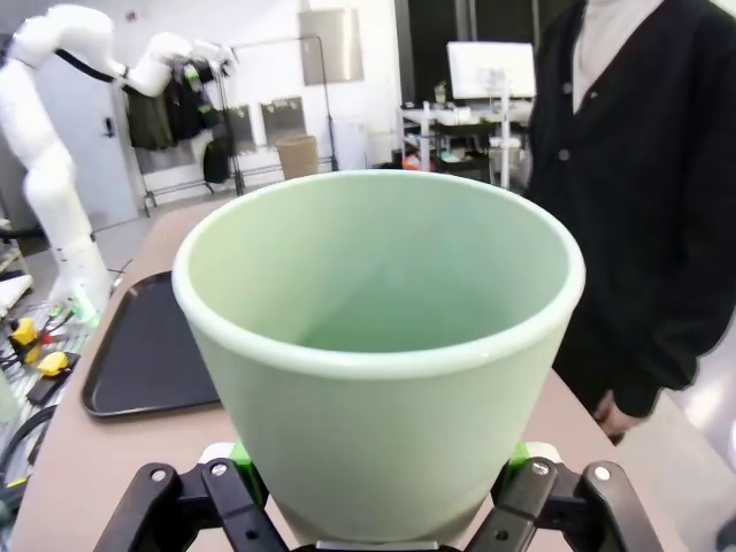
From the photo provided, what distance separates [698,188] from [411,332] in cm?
44.8

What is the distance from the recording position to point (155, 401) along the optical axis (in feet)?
1.368

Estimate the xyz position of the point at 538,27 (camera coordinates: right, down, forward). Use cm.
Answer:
(207.1, -319.4, 407.2)

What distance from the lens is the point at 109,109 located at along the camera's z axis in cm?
317.9

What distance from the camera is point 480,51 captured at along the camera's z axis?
8.704 ft

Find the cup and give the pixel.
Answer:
(380,344)

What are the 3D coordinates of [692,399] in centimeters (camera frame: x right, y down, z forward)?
(131.5, 45.4, 127.7)

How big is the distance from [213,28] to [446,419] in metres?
4.345

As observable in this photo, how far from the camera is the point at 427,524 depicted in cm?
8.5

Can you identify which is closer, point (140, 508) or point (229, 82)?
point (140, 508)

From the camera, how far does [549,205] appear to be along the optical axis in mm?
579

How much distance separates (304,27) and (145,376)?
3986mm

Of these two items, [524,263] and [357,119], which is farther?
[357,119]

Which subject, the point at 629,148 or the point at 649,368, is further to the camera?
the point at 649,368

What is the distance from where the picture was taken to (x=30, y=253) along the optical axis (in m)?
3.366

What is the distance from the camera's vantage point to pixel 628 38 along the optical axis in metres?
0.380

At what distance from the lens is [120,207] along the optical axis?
143.76 inches

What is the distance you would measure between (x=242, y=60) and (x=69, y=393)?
3876 millimetres
